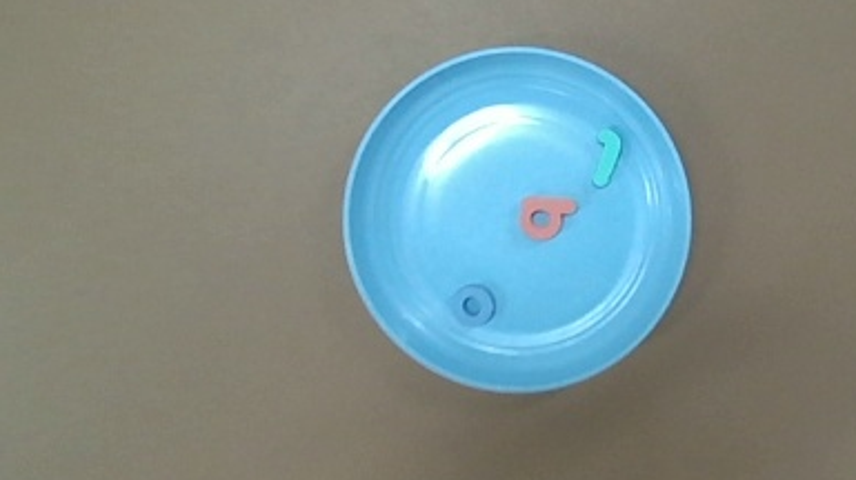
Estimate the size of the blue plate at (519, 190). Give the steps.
True size ≈ 19.7 cm
Edges: (345, 218), (690, 218)
Size in the image = 690 - 345 = 345 px
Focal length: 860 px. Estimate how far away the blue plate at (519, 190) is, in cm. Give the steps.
Distance from the camera = focal length * true size / size in the image = 860 * 19.7 / 345 = 49.1 cm
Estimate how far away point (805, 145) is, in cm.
51.3
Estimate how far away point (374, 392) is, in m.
0.528
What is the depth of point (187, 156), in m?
0.508
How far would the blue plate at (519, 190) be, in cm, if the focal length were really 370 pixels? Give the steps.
Distance from the camera = focal length * true size / size in the image = 370 * 19.7 / 345 = 21.1 cm
